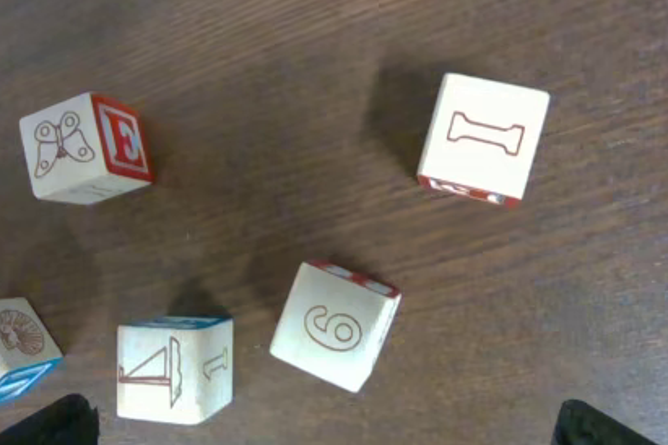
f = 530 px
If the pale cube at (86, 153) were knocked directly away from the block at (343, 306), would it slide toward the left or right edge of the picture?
Left.
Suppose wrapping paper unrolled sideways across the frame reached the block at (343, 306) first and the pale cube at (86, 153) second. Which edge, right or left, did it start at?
Right.
